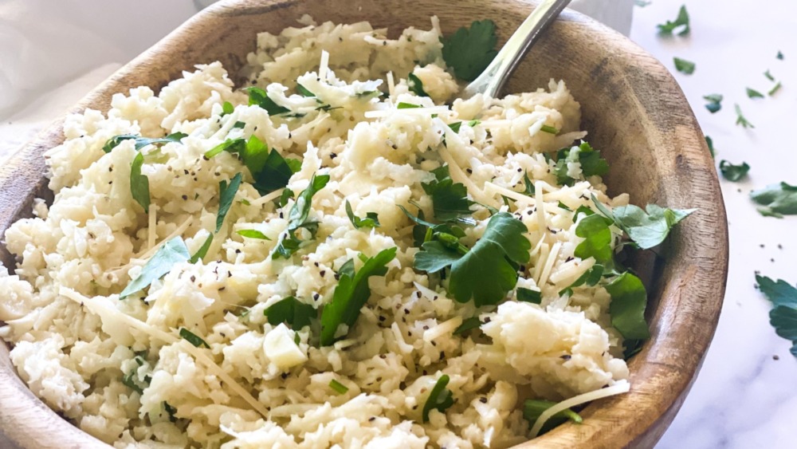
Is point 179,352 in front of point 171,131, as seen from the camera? Yes
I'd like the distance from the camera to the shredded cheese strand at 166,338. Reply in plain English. Estimated at 269mm.
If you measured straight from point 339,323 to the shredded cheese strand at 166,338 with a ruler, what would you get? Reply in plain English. Around 43mm, point to point.
